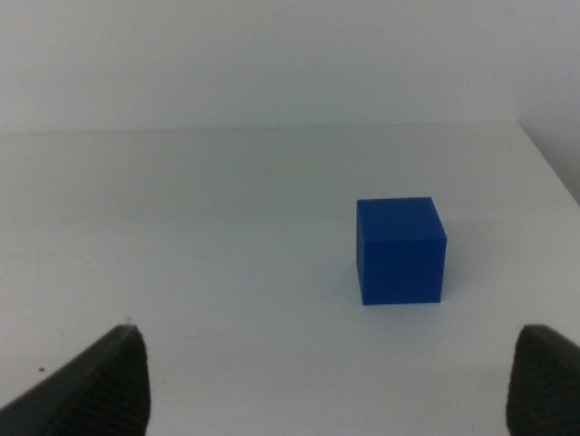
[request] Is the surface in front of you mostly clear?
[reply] Yes, most of the surface is empty.
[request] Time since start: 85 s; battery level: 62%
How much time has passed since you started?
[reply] 85 seconds have passed since the start.
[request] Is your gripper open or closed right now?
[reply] Open
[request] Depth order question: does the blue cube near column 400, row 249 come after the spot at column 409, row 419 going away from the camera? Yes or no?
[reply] yes
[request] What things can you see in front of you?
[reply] A blue cube, a white surface, a pale wall and two dark gripper fingers
